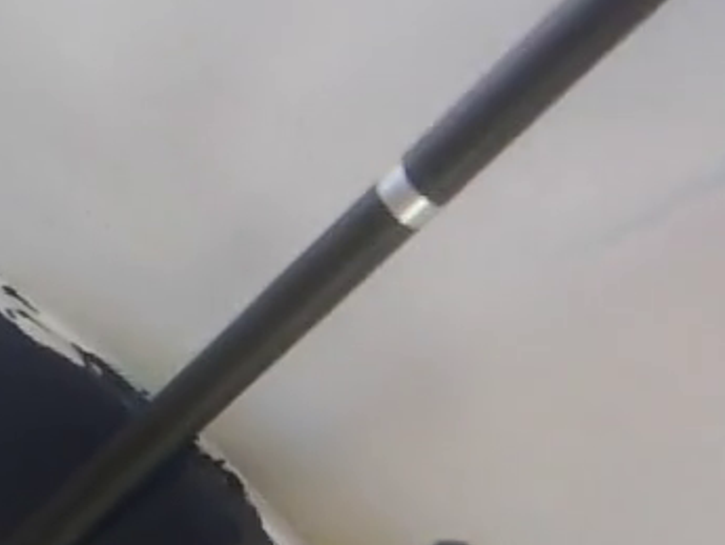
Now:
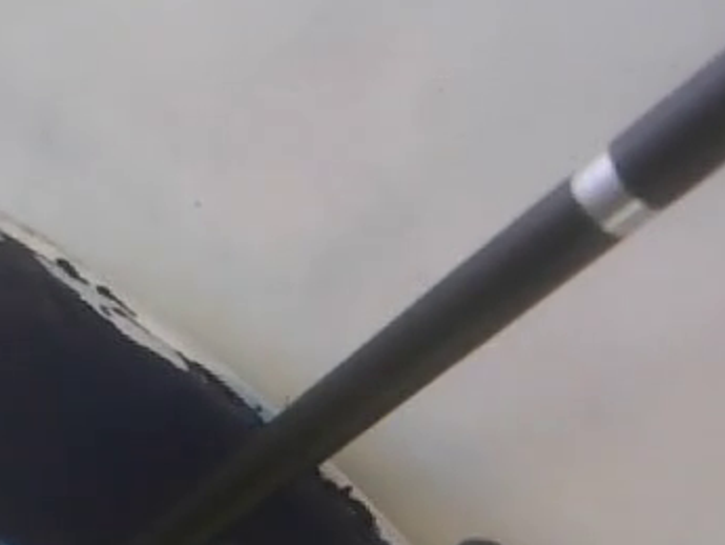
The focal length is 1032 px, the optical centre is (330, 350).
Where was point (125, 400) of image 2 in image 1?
[25, 394]
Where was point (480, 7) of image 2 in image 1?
[320, 52]
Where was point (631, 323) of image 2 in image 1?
[443, 307]
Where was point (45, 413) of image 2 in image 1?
out of view
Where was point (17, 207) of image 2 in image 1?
out of view
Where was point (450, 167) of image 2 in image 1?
[301, 181]
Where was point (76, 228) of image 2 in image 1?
out of view
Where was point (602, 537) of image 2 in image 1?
[428, 492]
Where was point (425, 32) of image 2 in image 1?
[279, 71]
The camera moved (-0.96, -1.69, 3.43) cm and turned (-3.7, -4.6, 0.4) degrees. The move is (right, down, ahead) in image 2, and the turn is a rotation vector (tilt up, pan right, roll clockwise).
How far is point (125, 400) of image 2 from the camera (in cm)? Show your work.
In image 1: (25, 394)
Lens distortion: small
With the camera's turn undone = (25, 394) rotated by (3.7, 4.6, -0.4) degrees = (113, 329)
Disparity in y = 329 − 400 = -71 px
Pixels from centre = 329 − 350 = -21 px
Depth = (focal length × move down − pixels from centre × move ahead) / disparity = (1032 × (-1.69) − (-21) × 3.43) / (-71) = (-1744.08 − (-72.03)) / (-71) = -1672.05 / (-71) = 23.6 cm
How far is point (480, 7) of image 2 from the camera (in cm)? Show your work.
In image 1: (320, 52)
Lens distortion: small
With the camera's turn undone = (320, 52) rotated by (3.7, 4.6, -0.4) degrees = (401, -23)
Disparity in x = 401 − 480 = -79 px
Pixels from centre = 401 − 330 = 71 px
Depth = (focal length × move right − pixels from centre × move ahead) / disparity = (1032 × (-0.96) − 71 × 3.43) / (-79) = (-990.72 − 243.53) / (-79) = -1234.25 / (-79) = 15.6 cm
